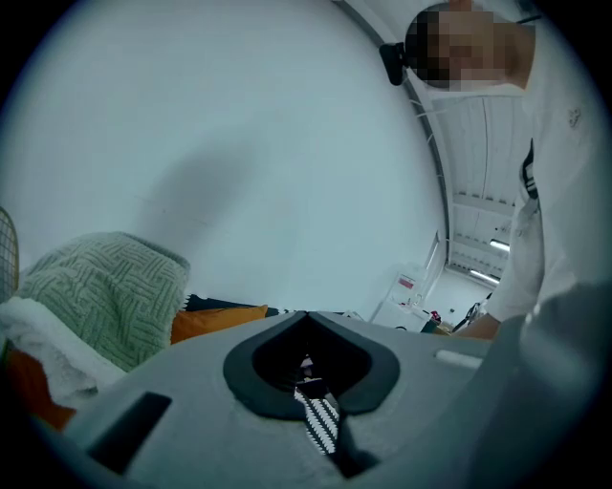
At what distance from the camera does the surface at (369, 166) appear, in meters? 0.814 meters
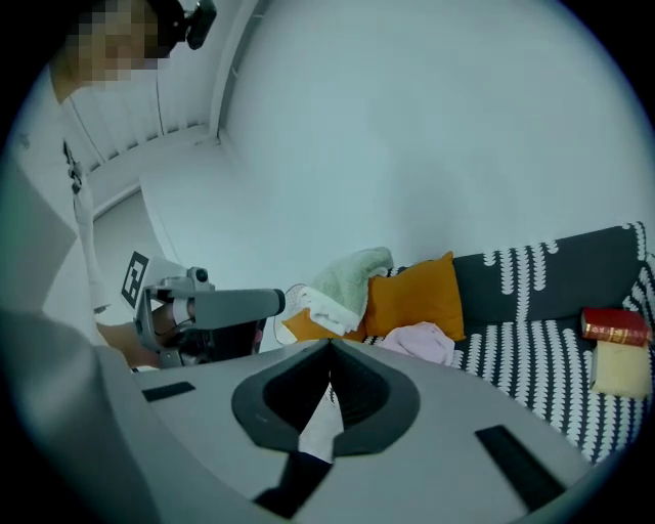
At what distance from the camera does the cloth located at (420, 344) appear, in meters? 0.479 meters
